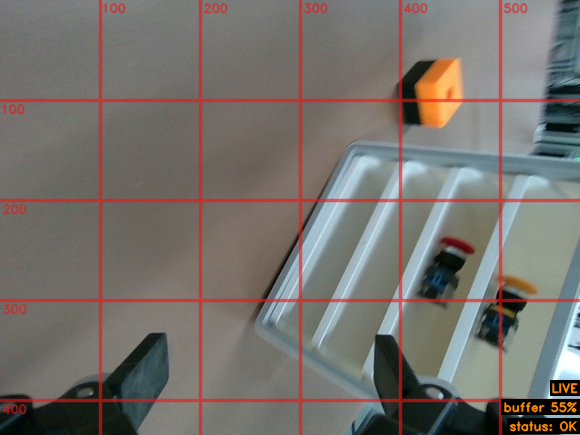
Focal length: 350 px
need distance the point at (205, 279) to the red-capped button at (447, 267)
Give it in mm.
273 mm
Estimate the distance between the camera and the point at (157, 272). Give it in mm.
336 mm
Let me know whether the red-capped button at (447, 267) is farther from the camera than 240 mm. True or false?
true
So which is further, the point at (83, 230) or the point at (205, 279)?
the point at (205, 279)
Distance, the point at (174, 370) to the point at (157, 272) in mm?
121 mm
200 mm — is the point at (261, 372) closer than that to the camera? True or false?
false
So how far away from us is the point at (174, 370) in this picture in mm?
380 mm
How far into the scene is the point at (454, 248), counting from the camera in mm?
403 mm
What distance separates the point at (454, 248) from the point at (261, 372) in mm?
303 mm
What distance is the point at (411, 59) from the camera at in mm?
554 mm
